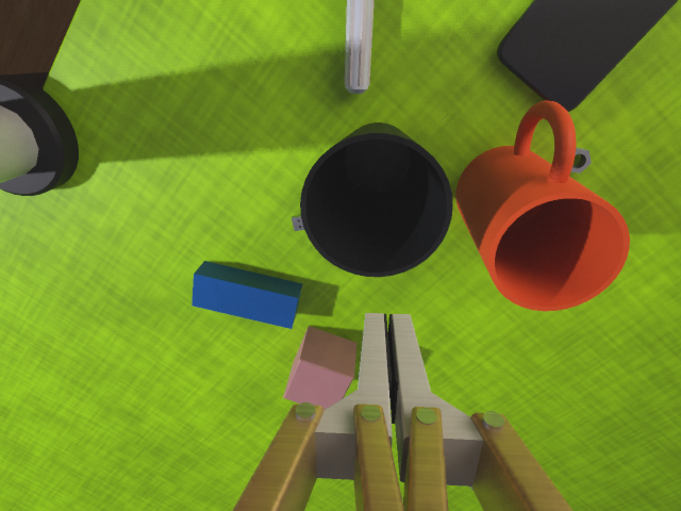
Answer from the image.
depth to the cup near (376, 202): 30.6 cm
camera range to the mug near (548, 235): 28.8 cm
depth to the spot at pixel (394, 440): 44.7 cm
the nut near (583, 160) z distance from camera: 29.5 cm
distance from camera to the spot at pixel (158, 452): 49.3 cm
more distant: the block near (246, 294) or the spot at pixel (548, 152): The block near (246, 294)
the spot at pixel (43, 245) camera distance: 37.5 cm
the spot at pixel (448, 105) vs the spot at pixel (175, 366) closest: The spot at pixel (448, 105)
